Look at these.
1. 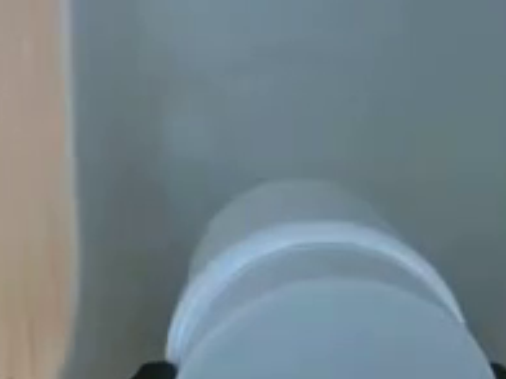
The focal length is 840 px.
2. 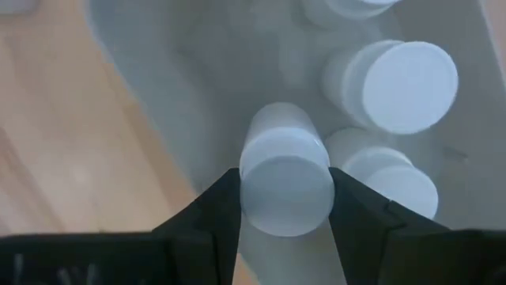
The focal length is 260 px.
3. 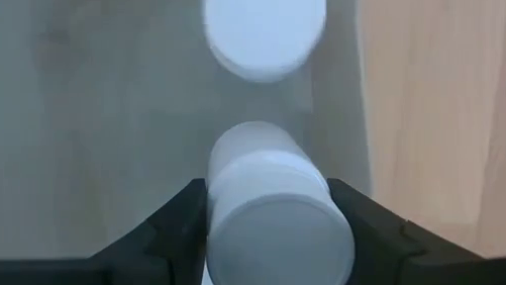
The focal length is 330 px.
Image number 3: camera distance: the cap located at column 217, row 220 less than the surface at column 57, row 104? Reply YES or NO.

YES

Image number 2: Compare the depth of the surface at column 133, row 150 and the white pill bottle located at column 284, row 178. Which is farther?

I'd go with the surface at column 133, row 150.

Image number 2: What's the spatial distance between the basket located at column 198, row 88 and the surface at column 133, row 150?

About 2.6 inches apart.

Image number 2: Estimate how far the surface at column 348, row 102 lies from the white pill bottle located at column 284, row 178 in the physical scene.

Around 1.6 inches.

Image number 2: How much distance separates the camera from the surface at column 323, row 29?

About 5.5 inches.

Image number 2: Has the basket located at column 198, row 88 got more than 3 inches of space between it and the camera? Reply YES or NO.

YES

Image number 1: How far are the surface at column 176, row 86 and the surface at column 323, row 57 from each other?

Just about 1.4 inches.

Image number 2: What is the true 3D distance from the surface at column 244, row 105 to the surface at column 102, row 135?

roughly 4.1 inches

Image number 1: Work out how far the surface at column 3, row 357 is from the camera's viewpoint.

I'd estimate 7.7 inches.

